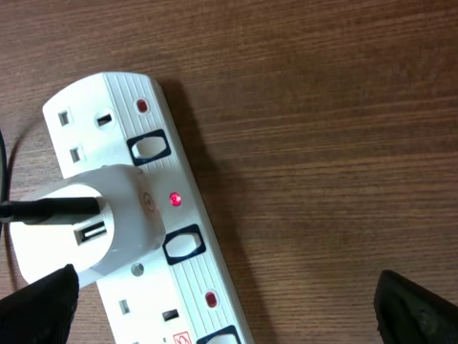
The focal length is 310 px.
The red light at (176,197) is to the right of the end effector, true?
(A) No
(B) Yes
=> A
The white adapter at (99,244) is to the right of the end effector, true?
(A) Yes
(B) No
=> B
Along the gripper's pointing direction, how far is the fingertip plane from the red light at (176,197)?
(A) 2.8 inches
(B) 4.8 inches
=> A
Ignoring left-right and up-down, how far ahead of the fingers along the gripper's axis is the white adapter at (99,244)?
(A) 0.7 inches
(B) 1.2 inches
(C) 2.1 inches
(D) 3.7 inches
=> B
